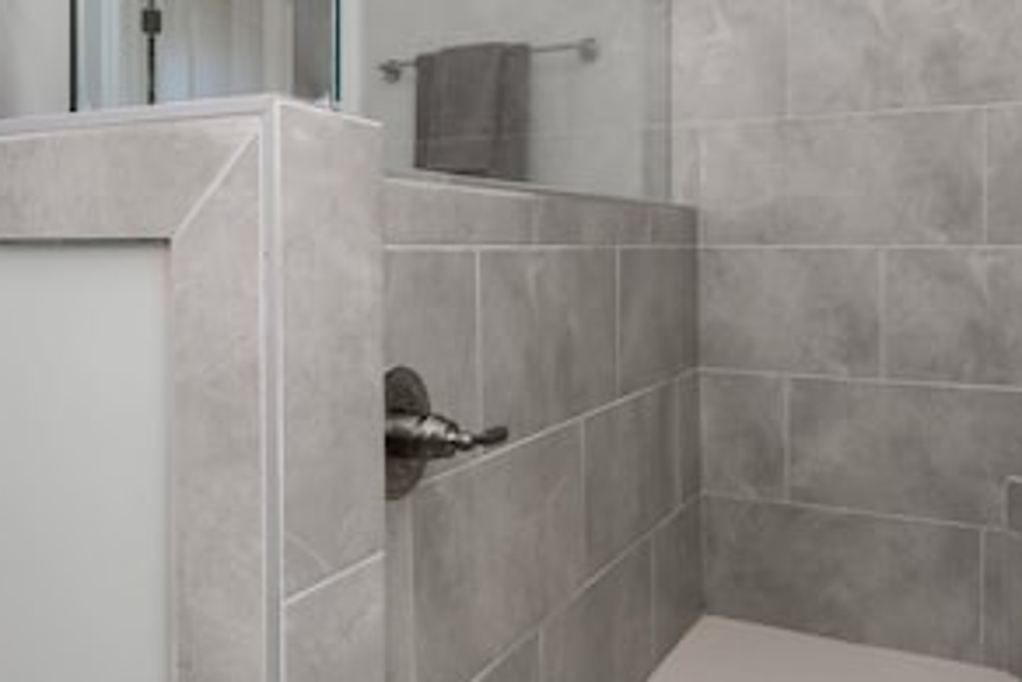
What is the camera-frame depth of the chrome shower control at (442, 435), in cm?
109.2
